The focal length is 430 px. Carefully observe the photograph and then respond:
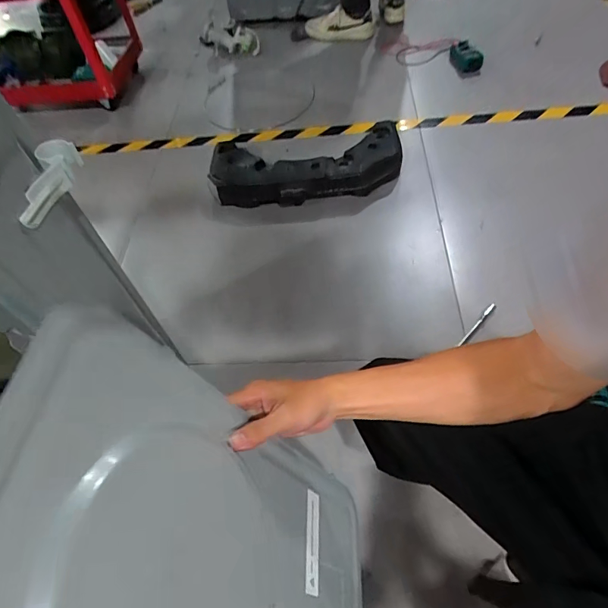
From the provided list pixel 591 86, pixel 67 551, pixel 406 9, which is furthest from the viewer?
pixel 406 9

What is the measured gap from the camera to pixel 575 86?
137.5 cm

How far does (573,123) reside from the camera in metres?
1.173

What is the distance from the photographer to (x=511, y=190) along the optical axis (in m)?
1.146

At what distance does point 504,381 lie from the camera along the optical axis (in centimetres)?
40.0

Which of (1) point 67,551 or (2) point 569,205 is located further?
(2) point 569,205

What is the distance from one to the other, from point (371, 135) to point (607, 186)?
0.642 m

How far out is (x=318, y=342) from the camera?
0.884 meters

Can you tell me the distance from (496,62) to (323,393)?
1.395 metres

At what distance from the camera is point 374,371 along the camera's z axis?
429 millimetres

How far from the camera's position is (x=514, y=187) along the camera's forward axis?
3.764 ft

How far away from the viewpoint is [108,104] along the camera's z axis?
1.440m

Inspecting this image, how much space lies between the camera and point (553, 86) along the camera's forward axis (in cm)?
137.6

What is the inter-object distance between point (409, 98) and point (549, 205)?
54.3 centimetres

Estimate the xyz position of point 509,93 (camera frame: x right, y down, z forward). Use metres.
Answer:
(0.651, -0.668, 1.351)

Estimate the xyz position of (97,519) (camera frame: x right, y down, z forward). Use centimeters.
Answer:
(-12.4, 12.9, 25.5)

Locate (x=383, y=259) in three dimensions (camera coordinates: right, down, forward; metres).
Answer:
(0.190, -0.105, 1.010)

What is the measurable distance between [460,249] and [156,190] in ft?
2.940

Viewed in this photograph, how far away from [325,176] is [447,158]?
353mm

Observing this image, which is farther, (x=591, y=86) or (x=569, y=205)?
(x=591, y=86)

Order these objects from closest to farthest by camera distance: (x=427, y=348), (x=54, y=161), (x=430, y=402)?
(x=54, y=161) < (x=430, y=402) < (x=427, y=348)

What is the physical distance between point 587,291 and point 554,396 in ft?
2.933
